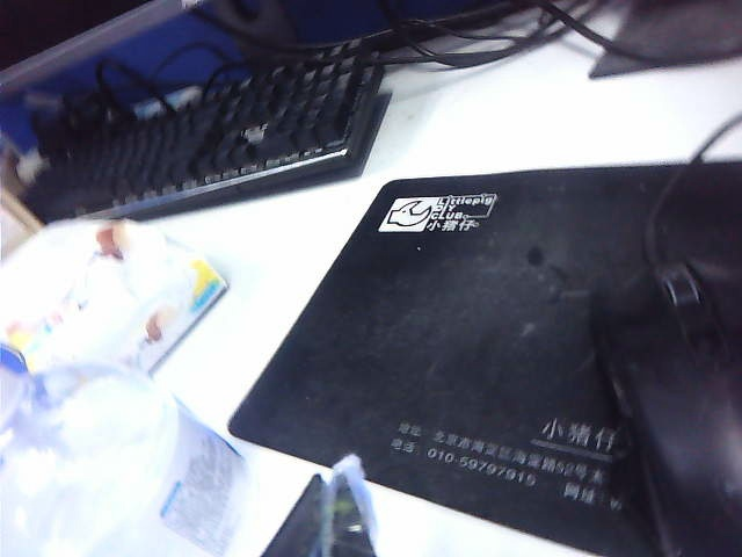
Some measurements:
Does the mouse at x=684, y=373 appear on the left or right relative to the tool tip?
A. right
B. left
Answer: A.
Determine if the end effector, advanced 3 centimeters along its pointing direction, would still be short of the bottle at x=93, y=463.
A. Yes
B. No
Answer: A.
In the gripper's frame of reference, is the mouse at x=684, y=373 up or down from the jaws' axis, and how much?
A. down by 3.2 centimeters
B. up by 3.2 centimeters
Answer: A.
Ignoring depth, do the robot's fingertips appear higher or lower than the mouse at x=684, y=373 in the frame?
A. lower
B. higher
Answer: A.
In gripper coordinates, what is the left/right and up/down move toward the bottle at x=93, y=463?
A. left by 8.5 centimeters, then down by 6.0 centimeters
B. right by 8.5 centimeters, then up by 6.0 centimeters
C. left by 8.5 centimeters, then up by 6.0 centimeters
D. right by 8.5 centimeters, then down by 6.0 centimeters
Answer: A.
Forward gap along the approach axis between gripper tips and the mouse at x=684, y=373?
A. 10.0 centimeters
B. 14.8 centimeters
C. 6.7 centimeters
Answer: C.
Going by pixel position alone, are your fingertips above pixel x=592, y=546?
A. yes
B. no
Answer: A.
